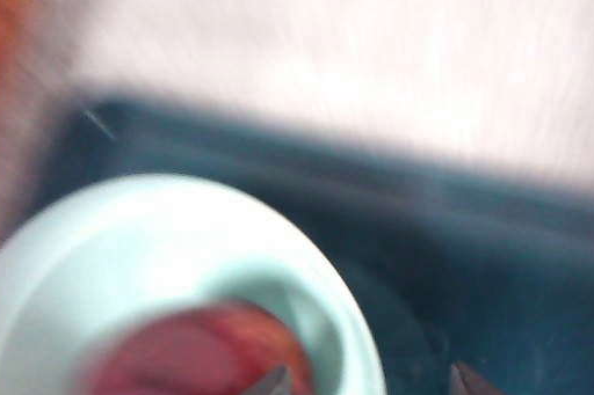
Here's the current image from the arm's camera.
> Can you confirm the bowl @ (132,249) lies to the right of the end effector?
No
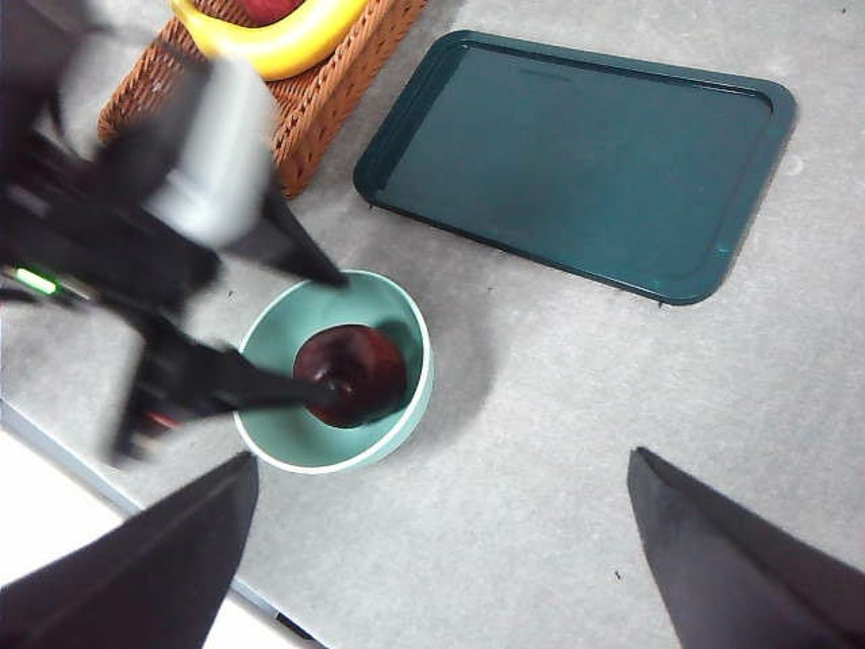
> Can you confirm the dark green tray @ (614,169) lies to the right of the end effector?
Yes
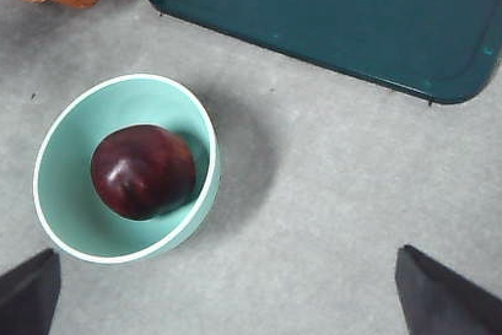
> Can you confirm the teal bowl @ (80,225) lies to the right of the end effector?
No
